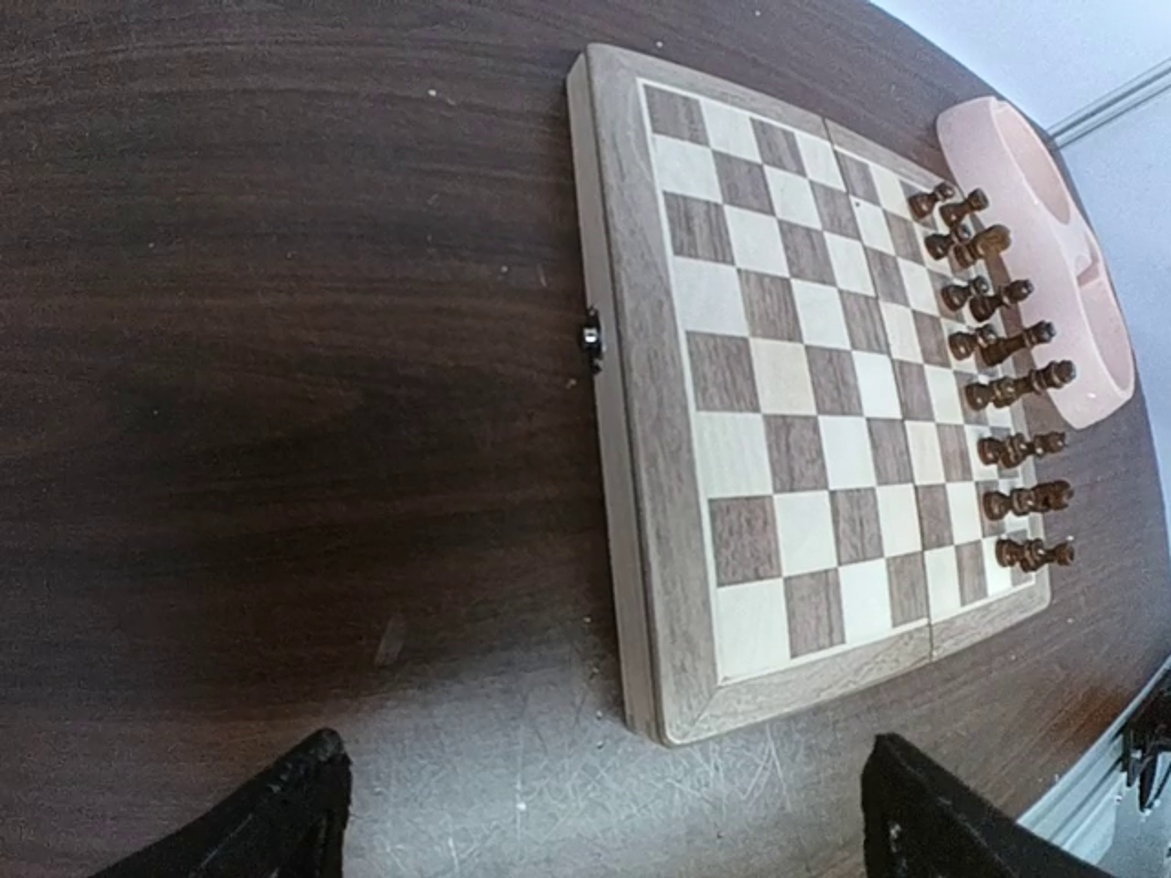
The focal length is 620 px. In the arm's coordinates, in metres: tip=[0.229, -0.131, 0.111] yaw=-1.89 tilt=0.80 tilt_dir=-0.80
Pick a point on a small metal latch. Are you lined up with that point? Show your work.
Small metal latch: at (591, 330)
Where the gripper would land, going straight down: (469, 699)
Offset right in the picture ≈ 0.037 m
Offset up in the picture ≈ 0.130 m
Picture right, in the arm's axes = (cos(yaw), sin(yaw)) = (cos(-1.89), sin(-1.89)) = (-0.314, -0.949)
Picture up, in the arm's axes = (-sin(yaw), cos(yaw)) = (0.949, -0.314)
Move = offset right × picture right + offset up × picture up = 0.037 × (-0.314, -0.949) + 0.130 × (0.949, -0.314) = (0.112, -0.076) m
New position = tip + move = (0.229, -0.131) + (0.112, -0.076) = (0.341, -0.207) m
Length of the move = √(0.112² + (-0.076)²) = 0.135 m
Lined up (within 0.02 m)? 0.135 ≥ 0.02, so no
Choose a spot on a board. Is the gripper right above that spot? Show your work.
Board: at (802, 540)
Where the gripper would land, going straight down: (469, 699)
Offset right in the picture ≈ 0.118 m
Offset up in the picture ≈ 0.055 m
Picture right, in the arm's axes = (cos(yaw), sin(yaw)) = (cos(-1.89), sin(-1.89)) = (-0.314, -0.949)
Picture up, in the arm's axes = (-sin(yaw), cos(yaw)) = (0.949, -0.314)
Move = offset right × picture right + offset up × picture up = 0.118 × (-0.314, -0.949) + 0.055 × (0.949, -0.314) = (0.015, -0.129) m
New position = tip + move = (0.229, -0.131) + (0.015, -0.129) = (0.244, -0.260) m
Length of the move = √(0.015² + (-0.129)²) = 0.130 m
Lined up (within 0.02 m)? 0.130 ≥ 0.02, so no
